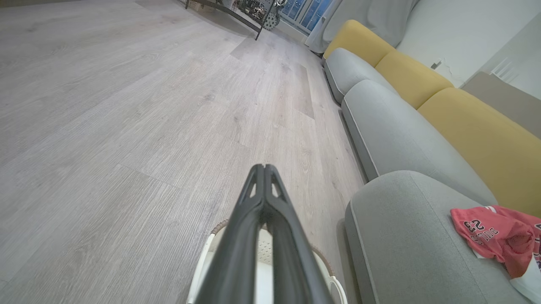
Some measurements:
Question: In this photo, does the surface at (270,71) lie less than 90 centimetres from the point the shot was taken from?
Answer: no

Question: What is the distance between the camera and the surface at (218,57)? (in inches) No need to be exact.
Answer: Maybe 53 inches.

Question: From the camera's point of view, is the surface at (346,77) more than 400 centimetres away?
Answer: no

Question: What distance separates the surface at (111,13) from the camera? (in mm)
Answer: 1097 millimetres, roughly.

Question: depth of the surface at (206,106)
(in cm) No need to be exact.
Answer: Estimated at 92 centimetres.

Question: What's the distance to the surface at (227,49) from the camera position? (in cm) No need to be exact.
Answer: Somewhere near 153 centimetres.

